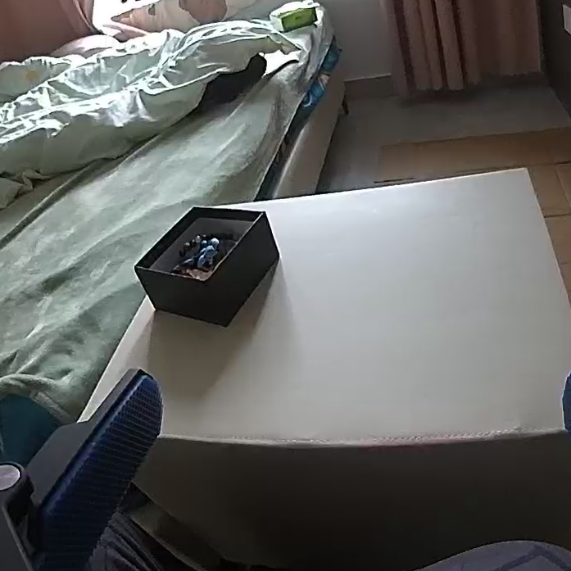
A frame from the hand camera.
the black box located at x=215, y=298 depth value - 46.0 cm
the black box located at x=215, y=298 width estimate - 14.9 cm
